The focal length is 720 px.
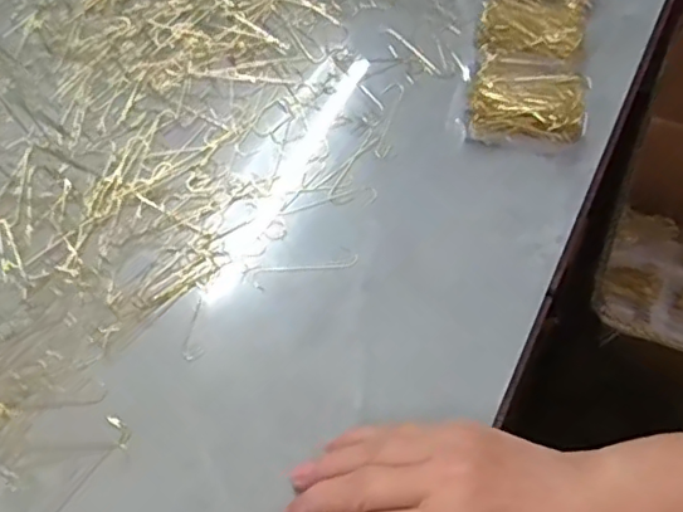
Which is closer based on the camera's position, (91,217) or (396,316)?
(396,316)

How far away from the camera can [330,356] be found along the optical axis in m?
0.394

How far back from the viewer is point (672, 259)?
0.817 meters

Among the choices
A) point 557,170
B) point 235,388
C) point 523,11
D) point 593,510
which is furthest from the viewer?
point 523,11

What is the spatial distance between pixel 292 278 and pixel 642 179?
0.560 metres

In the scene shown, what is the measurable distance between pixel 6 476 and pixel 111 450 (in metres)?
0.053

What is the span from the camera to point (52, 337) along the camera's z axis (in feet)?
1.357

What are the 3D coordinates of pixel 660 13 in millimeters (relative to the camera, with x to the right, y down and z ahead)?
(236, -179, 516)

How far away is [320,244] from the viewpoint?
16.86 inches

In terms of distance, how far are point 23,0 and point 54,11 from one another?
1.19 inches

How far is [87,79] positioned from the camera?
0.506 metres

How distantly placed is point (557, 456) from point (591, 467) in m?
0.017

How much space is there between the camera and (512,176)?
43.4 cm

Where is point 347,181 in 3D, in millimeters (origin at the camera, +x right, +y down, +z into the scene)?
(4, -47, 451)

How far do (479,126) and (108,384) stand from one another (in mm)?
268

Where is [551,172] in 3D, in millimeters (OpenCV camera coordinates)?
(130, -51, 436)

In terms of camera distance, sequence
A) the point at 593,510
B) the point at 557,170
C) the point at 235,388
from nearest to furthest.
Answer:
the point at 593,510
the point at 235,388
the point at 557,170

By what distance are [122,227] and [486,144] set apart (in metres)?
0.230

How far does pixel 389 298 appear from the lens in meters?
0.406

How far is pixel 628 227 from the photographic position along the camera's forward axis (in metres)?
0.840

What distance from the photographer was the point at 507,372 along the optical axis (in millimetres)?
383

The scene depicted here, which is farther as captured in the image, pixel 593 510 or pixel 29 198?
pixel 29 198

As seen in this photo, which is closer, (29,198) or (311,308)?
(311,308)
